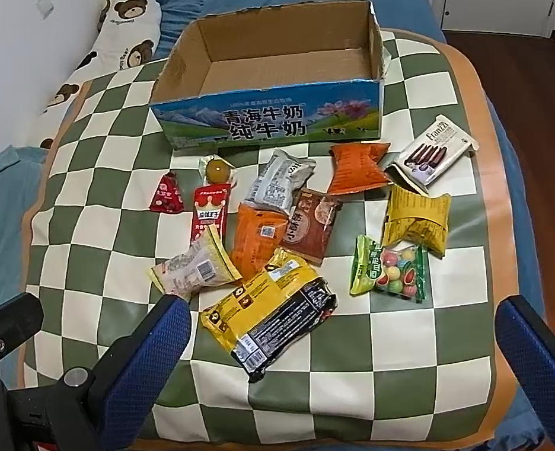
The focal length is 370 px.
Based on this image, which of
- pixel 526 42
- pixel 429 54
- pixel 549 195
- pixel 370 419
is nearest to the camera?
pixel 370 419

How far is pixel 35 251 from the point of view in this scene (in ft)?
1.734

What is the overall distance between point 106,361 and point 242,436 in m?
0.408

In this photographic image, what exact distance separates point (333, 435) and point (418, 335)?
17.4cm

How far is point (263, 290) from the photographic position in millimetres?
414

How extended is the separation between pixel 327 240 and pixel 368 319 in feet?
0.338

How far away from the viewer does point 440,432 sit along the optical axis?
0.370m

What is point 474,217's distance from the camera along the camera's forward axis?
39.1cm

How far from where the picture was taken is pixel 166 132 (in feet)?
1.604

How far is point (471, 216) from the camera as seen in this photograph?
392mm

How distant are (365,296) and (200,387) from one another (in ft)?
0.758

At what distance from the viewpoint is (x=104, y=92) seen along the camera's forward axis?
663 millimetres

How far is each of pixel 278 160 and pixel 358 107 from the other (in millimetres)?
122

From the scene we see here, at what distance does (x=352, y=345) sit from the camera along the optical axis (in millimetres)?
388

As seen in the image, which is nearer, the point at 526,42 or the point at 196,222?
the point at 196,222

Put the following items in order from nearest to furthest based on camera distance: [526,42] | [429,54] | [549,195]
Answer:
[429,54], [549,195], [526,42]

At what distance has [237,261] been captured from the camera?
0.450 metres

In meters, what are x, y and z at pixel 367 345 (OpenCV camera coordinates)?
(0.096, 0.135, 0.383)

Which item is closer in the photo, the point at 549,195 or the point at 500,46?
the point at 549,195

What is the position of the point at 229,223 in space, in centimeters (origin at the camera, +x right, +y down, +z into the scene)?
(-6.3, -0.3, 48.4)

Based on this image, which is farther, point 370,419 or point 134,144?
point 134,144

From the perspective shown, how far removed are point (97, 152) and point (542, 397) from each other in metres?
0.649

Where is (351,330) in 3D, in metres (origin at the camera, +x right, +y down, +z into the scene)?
(0.079, 0.118, 0.393)
